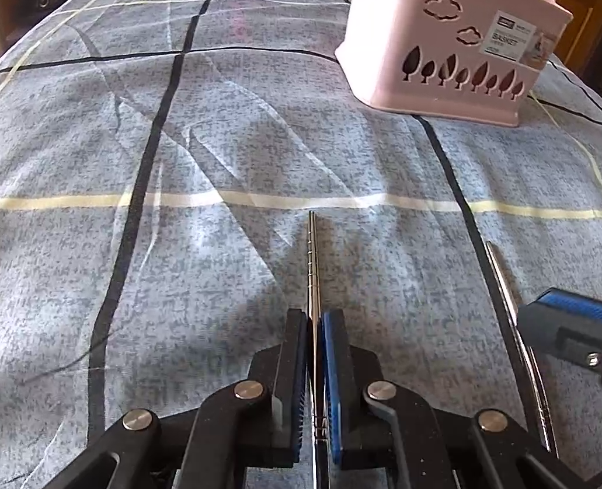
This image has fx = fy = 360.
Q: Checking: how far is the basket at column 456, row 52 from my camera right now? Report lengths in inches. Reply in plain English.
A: Looks like 8 inches.
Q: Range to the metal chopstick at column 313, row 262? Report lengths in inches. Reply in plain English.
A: It's about 6 inches away.
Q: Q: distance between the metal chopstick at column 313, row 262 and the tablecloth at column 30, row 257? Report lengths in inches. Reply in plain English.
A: My estimate is 5 inches.
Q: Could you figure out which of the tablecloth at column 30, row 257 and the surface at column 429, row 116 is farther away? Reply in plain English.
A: The surface at column 429, row 116, it's more distant.
